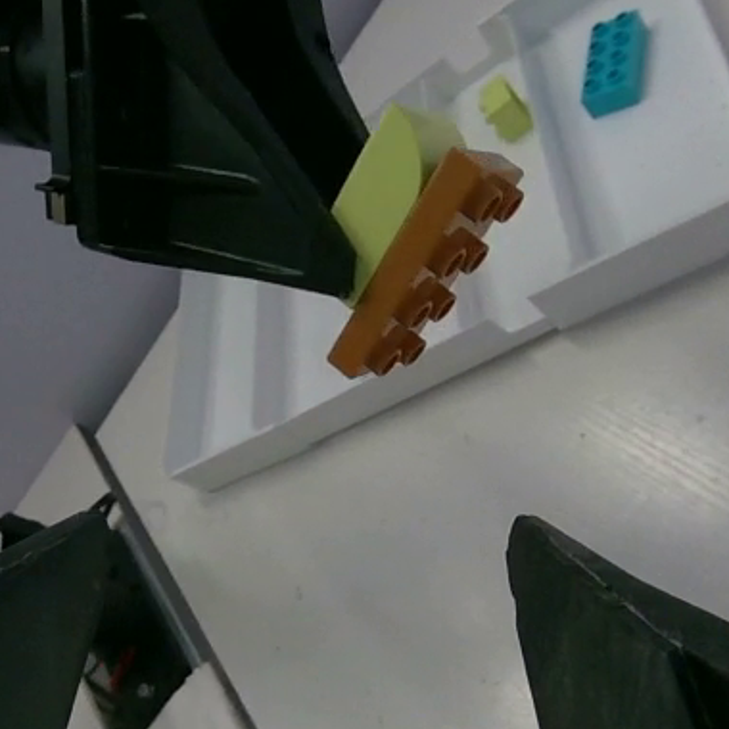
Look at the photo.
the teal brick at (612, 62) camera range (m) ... 0.477
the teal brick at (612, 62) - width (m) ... 0.038
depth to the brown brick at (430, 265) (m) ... 0.177
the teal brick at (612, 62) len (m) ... 0.067
